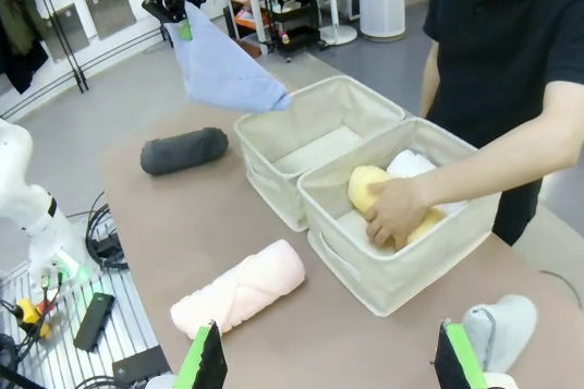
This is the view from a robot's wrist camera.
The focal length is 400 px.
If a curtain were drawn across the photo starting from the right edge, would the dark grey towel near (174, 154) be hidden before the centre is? No
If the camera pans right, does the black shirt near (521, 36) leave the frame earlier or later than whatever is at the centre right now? Later
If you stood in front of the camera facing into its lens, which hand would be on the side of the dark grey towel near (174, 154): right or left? Right
